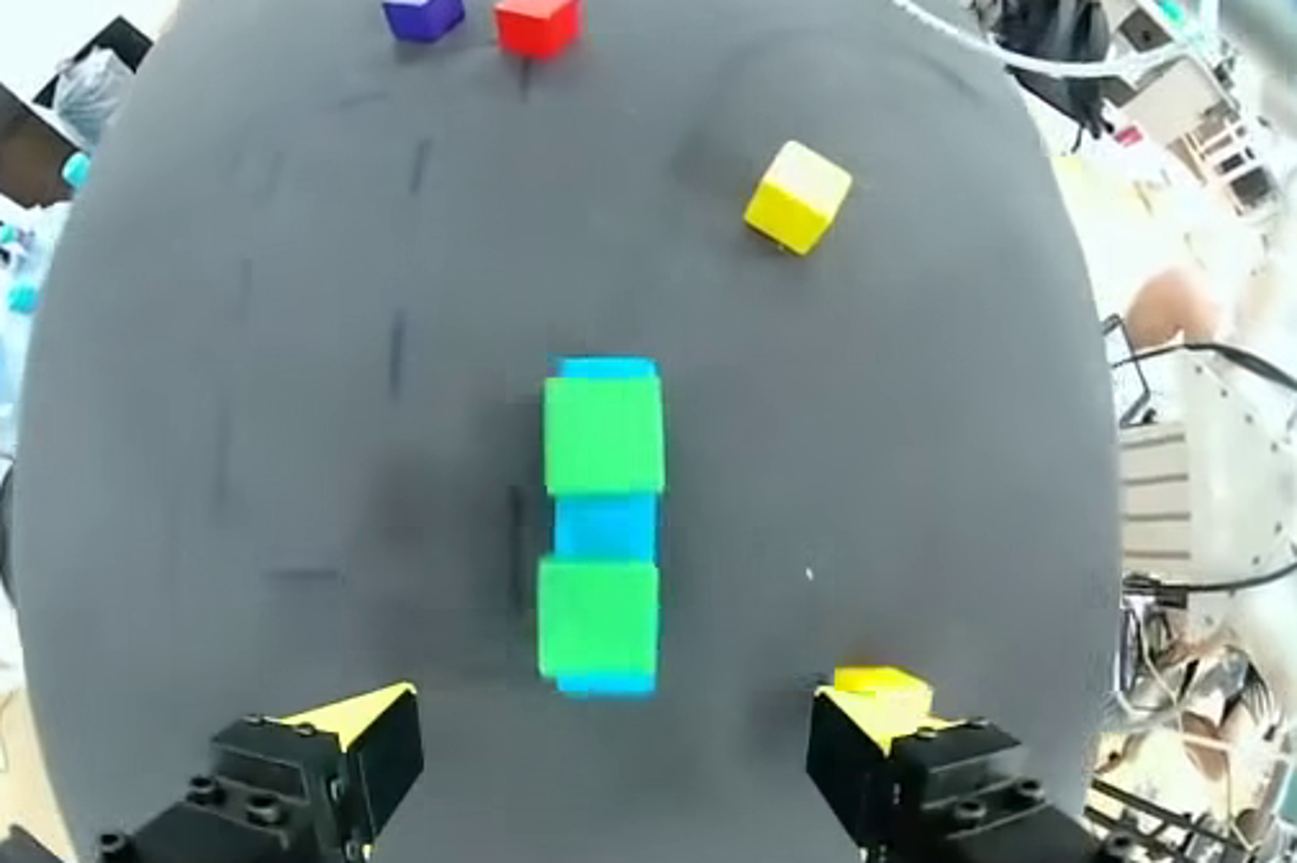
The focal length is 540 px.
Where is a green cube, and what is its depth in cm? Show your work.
Pixel: (602, 422)
Opposite edges: (545, 437), (661, 437)
Size in the image = 661 - 545 = 116 px
Actual size: about 2.9 cm
Depth = focal length * actual size / size in the image = 540 * 2.9 / 116 = 13.5 cm
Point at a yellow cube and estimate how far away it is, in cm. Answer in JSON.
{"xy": [802, 191], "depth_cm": 17.4}
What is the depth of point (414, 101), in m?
0.200
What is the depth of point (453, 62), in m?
0.203
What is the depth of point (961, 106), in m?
0.220
